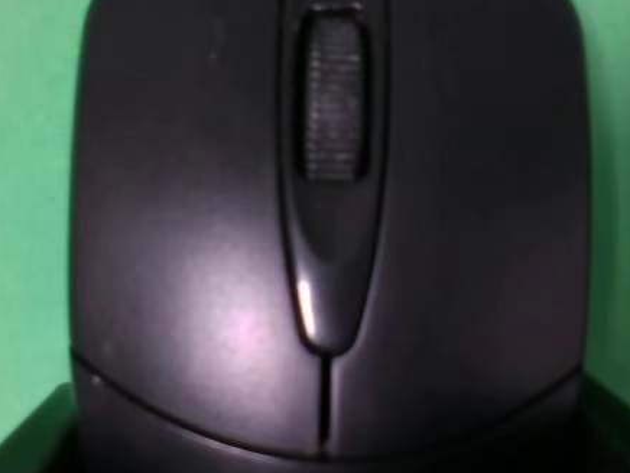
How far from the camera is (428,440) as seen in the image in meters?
0.10

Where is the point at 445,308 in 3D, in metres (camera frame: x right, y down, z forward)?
(0.014, 0.008, 0.098)

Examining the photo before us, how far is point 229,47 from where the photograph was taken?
103mm

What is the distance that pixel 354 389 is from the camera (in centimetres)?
9.7

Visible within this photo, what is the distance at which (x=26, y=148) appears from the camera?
0.12 metres

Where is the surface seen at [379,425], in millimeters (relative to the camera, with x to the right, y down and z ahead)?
(7, 21, 97)

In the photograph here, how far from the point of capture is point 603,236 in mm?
129

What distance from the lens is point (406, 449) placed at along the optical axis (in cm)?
9.7

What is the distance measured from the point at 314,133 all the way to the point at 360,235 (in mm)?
13

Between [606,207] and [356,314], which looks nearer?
[356,314]

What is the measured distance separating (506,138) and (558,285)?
18mm

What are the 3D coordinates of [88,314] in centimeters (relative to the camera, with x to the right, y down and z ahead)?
(-2.5, 0.9, 9.8)

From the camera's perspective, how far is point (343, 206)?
9.9 centimetres

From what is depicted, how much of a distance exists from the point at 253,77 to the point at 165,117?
0.01 metres

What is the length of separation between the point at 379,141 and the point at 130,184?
0.03 meters

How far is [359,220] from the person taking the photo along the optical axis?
3.87 inches

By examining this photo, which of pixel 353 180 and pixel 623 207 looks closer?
pixel 353 180

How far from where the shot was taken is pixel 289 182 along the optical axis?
0.10 m
